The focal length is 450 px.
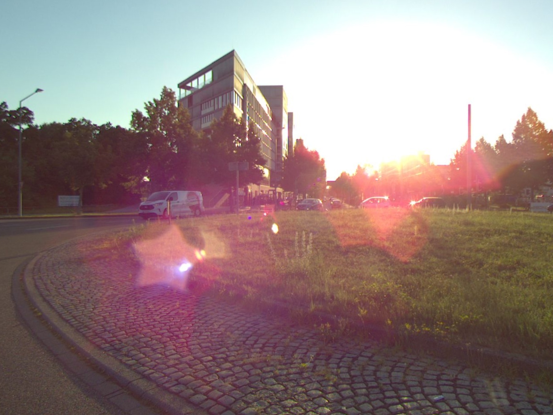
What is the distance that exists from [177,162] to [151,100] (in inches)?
366

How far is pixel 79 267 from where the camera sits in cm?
904

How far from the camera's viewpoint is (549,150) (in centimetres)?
6481

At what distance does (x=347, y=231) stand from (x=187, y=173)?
1493 inches

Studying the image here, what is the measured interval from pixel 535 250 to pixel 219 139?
46.8 m

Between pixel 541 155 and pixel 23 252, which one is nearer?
pixel 23 252

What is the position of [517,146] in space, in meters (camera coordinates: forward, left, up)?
(65.67, -35.87, 8.78)

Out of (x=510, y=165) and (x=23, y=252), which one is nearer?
(x=23, y=252)

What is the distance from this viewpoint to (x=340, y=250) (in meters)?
9.75

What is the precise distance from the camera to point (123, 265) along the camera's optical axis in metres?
9.33

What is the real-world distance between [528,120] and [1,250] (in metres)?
72.0

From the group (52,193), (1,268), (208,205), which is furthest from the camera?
(52,193)

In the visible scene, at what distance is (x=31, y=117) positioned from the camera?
72463mm

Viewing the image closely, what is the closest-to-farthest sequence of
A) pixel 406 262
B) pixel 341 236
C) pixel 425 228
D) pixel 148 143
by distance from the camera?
pixel 406 262 < pixel 341 236 < pixel 425 228 < pixel 148 143

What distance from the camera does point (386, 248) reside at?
375 inches

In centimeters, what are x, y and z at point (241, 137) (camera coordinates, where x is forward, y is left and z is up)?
(5375, 408, 806)

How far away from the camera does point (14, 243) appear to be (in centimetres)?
1509

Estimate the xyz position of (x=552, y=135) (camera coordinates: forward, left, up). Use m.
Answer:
(64.63, -40.64, 10.30)

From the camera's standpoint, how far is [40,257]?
35.7ft

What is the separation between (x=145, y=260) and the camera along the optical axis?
29.8ft

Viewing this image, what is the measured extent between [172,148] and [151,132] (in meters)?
2.60

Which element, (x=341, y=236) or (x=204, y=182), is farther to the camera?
(x=204, y=182)

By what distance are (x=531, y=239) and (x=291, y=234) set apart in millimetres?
6333
